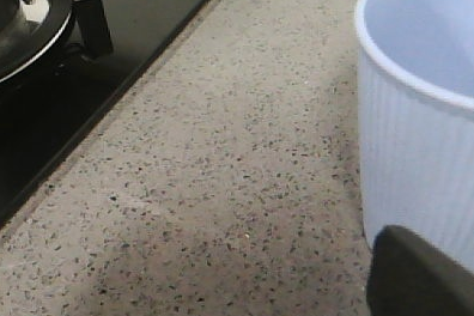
The TCP must translate sideways to align with the light blue ribbed cup, by 9.8cm right.
Counting only the direction the gripper points, the light blue ribbed cup is ahead of the jaw tips by 10.6cm.
